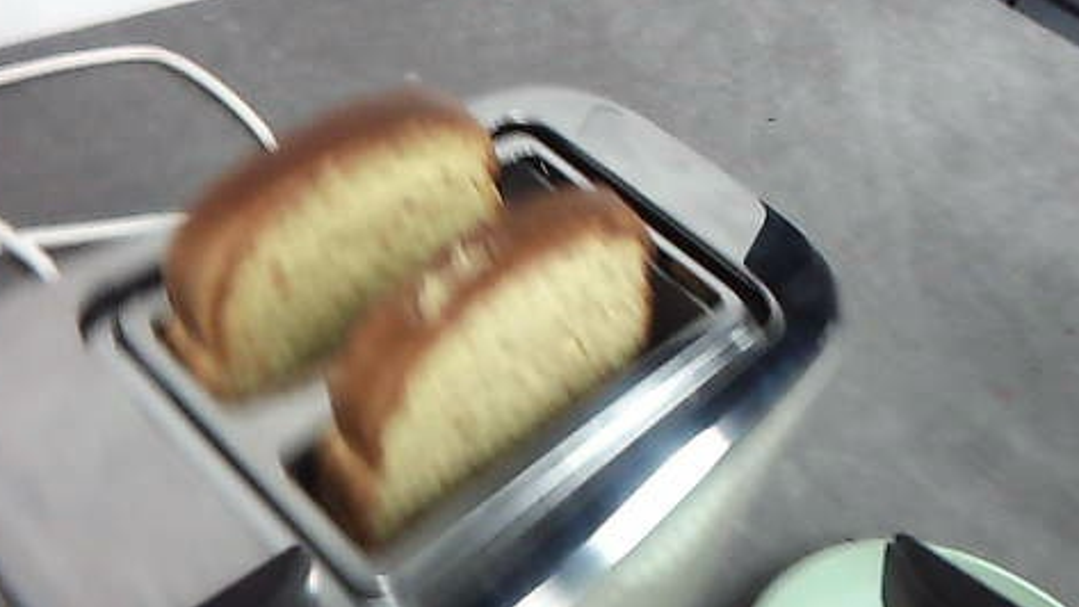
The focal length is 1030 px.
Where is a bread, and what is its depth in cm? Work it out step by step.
Position in the image: (315, 227)
Opposite edges: (175, 351), (462, 108)
Size in pixels = sqrt((462 - 175)^2 + (351 - 108)^2) = 376 px
Actual size: about 10.2 cm
Distance from the camera = focal length * actual size / size in pixels = 1030 * 10.2 / 376 = 27.9 cm
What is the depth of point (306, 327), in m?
0.281
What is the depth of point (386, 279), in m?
0.300
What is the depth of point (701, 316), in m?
0.325
